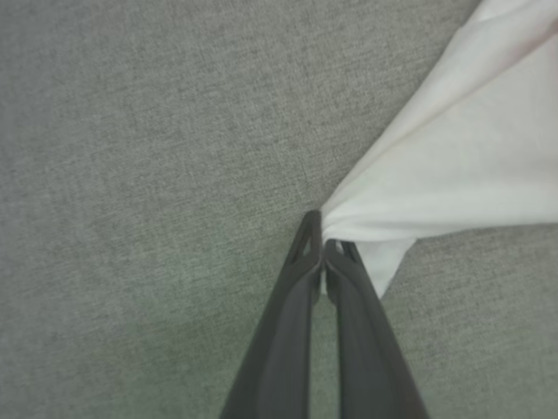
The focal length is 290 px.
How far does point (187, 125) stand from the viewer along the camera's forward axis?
4.19 inches

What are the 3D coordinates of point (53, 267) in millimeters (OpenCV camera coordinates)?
(-86, 22, 117)

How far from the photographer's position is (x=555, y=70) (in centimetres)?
8.1

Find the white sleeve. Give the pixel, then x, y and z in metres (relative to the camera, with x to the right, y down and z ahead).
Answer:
(493, 174), at (0.070, -0.011, 0.084)

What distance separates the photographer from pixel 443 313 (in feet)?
0.31

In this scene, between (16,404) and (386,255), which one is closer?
(386,255)

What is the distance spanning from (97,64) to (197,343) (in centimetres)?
11.2

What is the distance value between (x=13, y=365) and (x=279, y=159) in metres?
0.14

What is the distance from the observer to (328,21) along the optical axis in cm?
9.8

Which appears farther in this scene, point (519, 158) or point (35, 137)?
point (35, 137)

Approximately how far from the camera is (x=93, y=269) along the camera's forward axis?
113 mm

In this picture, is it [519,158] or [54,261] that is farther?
[54,261]

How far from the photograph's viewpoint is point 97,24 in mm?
113

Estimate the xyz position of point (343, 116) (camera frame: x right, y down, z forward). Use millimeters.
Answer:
(23, -33, 97)

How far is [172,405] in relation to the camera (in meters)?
0.11

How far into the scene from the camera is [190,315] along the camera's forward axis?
10.8cm

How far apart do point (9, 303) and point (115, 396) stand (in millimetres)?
57

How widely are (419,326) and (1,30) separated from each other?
20.6 centimetres
